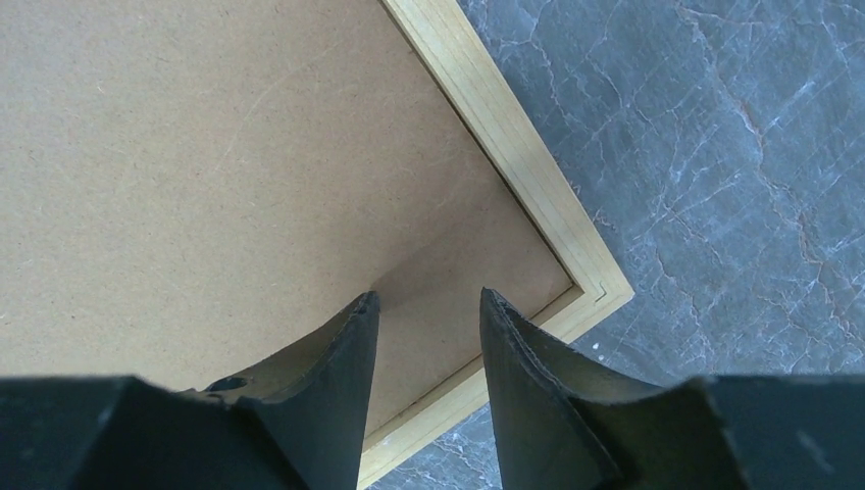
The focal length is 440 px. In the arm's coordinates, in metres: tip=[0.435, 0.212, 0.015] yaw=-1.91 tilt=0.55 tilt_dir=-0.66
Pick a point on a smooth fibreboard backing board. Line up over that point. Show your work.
Smooth fibreboard backing board: pixel (250, 176)
Spot straight below the gripper: (424, 291)
Error right in the picture: about -0.052 m
Error up in the picture: about 0.042 m
Picture right, in the arm's axes = (cos(yaw), sin(yaw)) = (cos(-1.91), sin(-1.91)) = (-0.333, -0.943)
Picture up, in the arm's axes = (-sin(yaw), cos(yaw)) = (0.943, -0.333)
Move = error right * picture right + error up * picture up = -0.052 * (-0.333, -0.943) + 0.042 * (0.943, -0.333) = (0.057, 0.035) m
New position = tip + move = (0.435, 0.212) + (0.057, 0.035) = (0.492, 0.247) m
Distance to move = sqrt(0.057^2 + 0.035^2) = 0.067 m
Lined up before moving (within 0.02 m)? 0.067 >= 0.02, so no
